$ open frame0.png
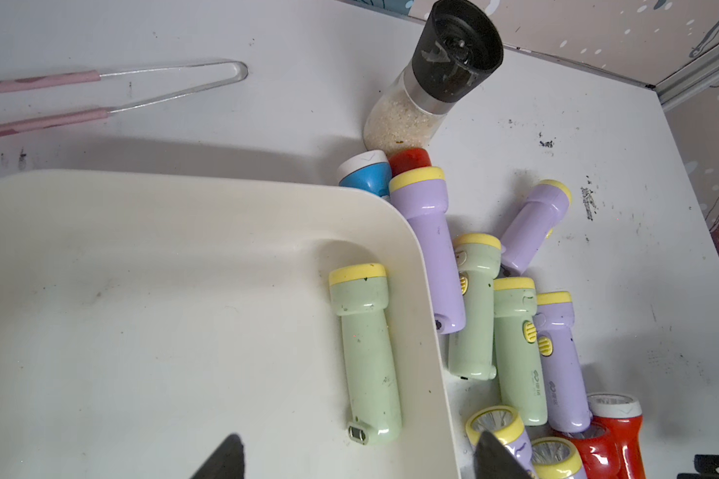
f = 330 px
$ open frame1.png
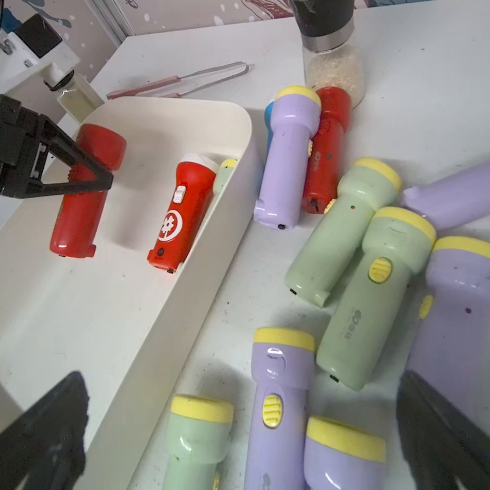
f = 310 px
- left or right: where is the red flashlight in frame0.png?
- right
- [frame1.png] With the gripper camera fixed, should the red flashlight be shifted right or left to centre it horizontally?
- left
